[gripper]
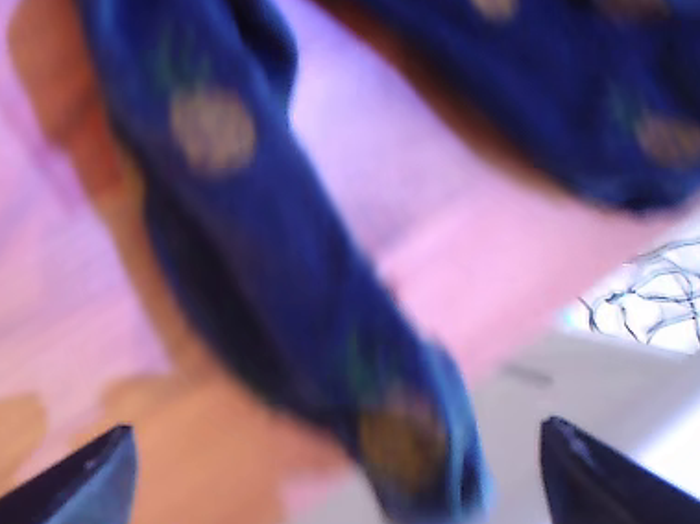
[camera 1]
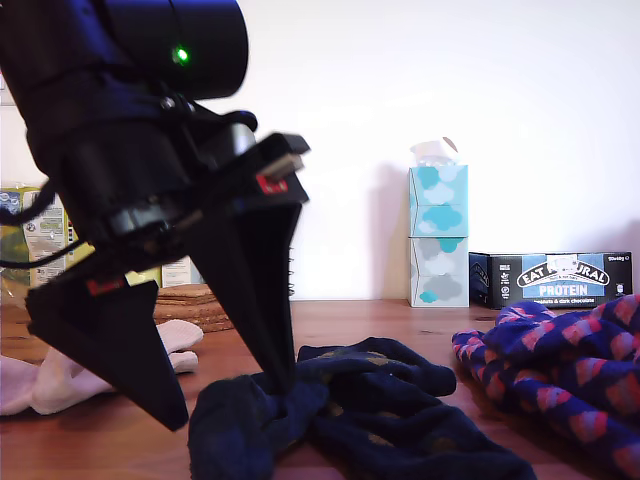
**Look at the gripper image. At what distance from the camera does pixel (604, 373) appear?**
21.7 cm

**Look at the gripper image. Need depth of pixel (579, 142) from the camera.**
18.3 cm

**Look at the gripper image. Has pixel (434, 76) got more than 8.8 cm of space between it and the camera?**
yes

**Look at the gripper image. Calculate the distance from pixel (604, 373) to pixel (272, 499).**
9.1 cm

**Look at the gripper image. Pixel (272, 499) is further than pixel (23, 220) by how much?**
3.0 cm

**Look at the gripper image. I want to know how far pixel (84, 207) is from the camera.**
15.7 cm

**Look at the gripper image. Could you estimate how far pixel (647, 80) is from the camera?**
18.4 cm

